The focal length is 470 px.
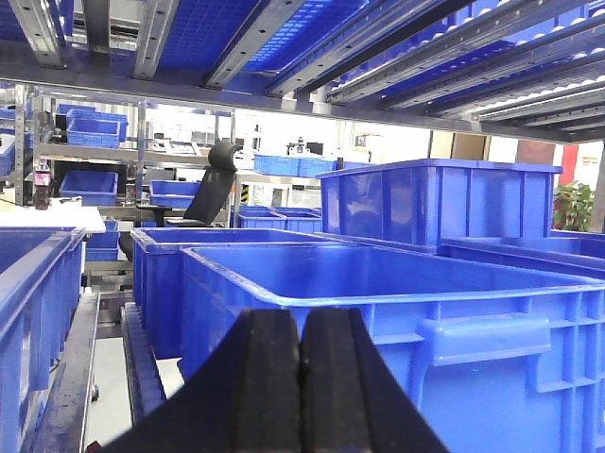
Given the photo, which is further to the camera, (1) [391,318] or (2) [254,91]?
(2) [254,91]

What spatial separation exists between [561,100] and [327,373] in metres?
1.360

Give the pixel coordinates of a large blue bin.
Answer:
(378, 300)

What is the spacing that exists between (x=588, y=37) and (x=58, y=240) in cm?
83.2

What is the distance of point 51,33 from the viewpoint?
0.696 meters

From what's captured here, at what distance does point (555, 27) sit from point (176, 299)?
743 millimetres

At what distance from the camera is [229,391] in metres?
0.081

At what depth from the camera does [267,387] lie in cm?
8.2

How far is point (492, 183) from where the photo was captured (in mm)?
898

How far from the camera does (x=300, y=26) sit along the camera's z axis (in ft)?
2.586

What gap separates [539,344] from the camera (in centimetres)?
33.2

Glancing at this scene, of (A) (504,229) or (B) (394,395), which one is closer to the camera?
(B) (394,395)

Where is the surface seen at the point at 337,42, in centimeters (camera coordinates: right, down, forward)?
(7.3, -27.3, 78.2)

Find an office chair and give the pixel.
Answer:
(213, 188)

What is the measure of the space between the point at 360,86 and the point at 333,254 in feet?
1.664

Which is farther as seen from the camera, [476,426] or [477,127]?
[477,127]

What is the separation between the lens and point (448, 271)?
589mm

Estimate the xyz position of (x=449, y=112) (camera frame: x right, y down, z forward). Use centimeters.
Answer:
(43.3, -26.1, 131.2)

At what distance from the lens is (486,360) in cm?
34.1
